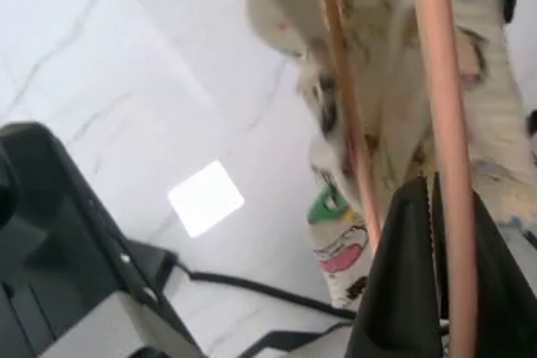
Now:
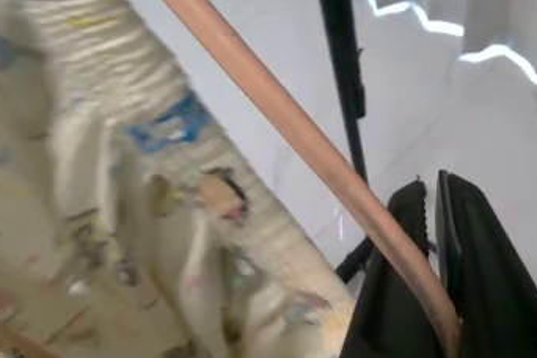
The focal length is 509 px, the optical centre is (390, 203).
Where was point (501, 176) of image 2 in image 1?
out of view
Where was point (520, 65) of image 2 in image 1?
out of view
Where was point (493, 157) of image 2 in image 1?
out of view
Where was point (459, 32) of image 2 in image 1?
out of view
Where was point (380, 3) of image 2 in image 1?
out of view
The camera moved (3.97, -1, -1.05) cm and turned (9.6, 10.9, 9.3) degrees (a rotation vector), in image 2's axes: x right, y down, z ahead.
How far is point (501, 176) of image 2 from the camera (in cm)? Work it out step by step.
In image 1: out of view, so can't triangulate
Depth by eye ≈ 133.4 cm
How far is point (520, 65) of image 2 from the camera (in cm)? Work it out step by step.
In image 1: out of view, so can't triangulate
Depth by eye ≈ 151.6 cm
